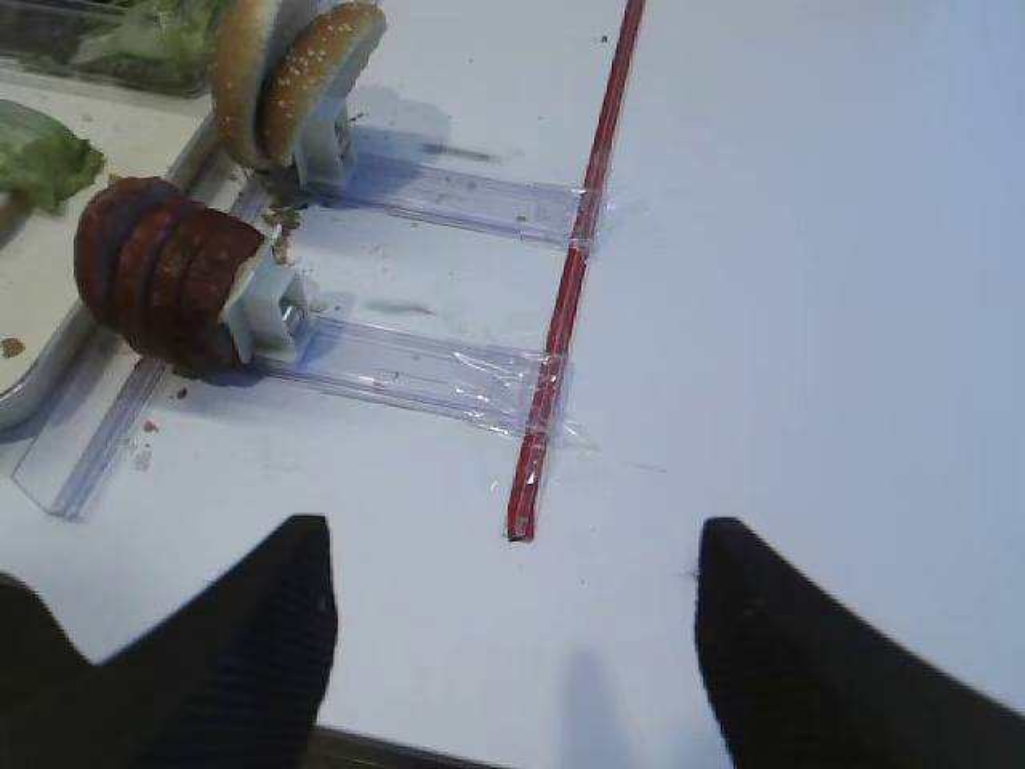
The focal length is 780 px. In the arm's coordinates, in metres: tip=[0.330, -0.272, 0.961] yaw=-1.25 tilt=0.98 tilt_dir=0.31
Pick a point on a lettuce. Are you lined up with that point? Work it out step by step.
Lettuce: at (48, 164)
Going straight down, the gripper lands at: (506, 750)
Gap right in the image ≈ -0.219 m
Gap up in the image ≈ 0.251 m
Image right, in the arm's axes = (cos(yaw), sin(yaw)) = (cos(-1.25), sin(-1.25)) = (0.315, -0.949)
Image up, in the arm's axes = (-sin(yaw), cos(yaw)) = (0.949, 0.315)
Move = gap right × image right + gap up × image up = -0.219 × (0.315, -0.949) + 0.251 × (0.949, 0.315) = (0.169, 0.287) m
Target = tip + move = (0.330, -0.272) + (0.169, 0.287) = (0.499, 0.015) m
Distance to move = √(0.169² + 0.287²) = 0.333 m
Lined up (within 0.02 m)? 0.333 ≥ 0.02, so no
